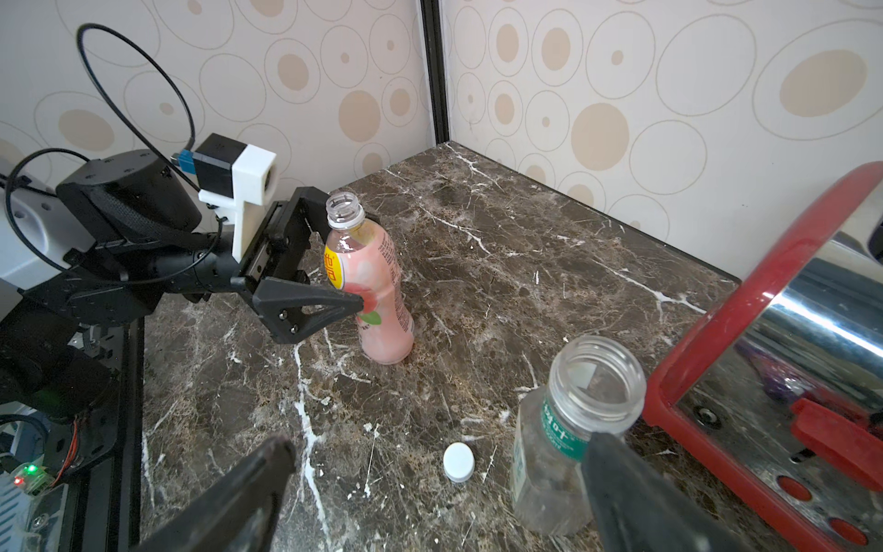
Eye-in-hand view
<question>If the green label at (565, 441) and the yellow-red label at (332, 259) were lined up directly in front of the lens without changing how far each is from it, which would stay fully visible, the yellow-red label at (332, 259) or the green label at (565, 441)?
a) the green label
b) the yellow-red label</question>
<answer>a) the green label</answer>
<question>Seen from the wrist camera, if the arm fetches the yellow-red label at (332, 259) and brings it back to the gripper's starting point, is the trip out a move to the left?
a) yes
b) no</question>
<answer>a) yes</answer>
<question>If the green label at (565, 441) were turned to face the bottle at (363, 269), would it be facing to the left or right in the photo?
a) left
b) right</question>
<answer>a) left</answer>
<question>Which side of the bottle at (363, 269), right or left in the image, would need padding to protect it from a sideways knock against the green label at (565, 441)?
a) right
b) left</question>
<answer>a) right</answer>
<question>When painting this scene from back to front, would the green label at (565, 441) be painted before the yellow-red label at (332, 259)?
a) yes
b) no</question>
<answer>b) no</answer>
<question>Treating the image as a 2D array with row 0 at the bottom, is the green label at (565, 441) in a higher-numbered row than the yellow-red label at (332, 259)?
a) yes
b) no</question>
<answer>b) no</answer>
